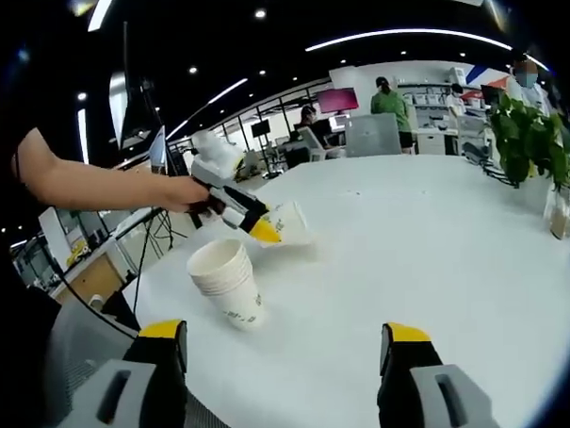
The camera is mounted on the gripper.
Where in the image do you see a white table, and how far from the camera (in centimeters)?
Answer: x=433, y=270, 23.0 cm
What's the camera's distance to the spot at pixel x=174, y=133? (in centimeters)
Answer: Somewhere near 514.2 cm.
